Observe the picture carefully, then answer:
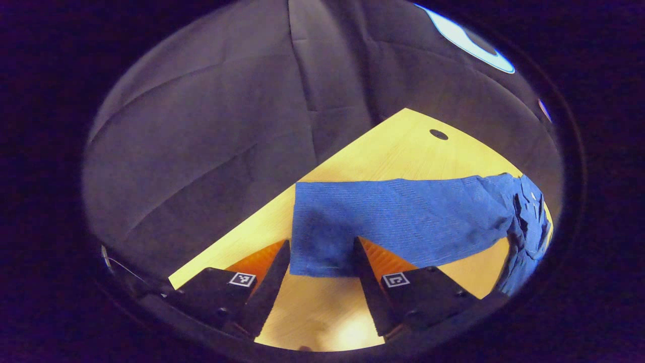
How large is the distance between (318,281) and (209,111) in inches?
19.42

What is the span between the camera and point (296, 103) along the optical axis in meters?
0.474

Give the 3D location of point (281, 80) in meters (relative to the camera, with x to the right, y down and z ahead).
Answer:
(-0.126, -0.378, 0.394)

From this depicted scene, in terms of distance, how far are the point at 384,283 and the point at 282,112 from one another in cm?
54.0

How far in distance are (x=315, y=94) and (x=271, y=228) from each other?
1.720ft

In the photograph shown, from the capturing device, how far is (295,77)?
0.412m

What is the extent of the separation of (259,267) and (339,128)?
2.072 feet

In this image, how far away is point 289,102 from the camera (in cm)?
45.9

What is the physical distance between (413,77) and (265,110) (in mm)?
476

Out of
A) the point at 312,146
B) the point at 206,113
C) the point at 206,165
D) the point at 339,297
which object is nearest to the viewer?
the point at 339,297

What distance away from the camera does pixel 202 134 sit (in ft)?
1.107

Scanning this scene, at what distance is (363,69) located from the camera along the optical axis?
1.339ft

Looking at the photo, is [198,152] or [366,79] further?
[366,79]

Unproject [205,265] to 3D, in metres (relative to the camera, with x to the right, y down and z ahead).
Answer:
(-0.160, 0.124, 0.151)

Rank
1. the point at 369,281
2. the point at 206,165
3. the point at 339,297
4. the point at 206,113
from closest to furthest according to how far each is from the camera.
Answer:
the point at 369,281, the point at 339,297, the point at 206,113, the point at 206,165

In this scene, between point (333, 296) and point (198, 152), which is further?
point (198, 152)

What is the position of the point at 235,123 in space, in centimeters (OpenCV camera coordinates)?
(-25.3, -20.5, 38.7)

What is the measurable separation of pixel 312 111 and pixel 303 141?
0.135 metres

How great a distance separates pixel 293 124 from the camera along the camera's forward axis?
0.510 m

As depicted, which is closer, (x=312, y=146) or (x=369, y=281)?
(x=369, y=281)

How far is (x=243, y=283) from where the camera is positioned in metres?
0.064

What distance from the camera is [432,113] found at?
0.374 m

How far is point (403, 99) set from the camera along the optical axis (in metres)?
0.411
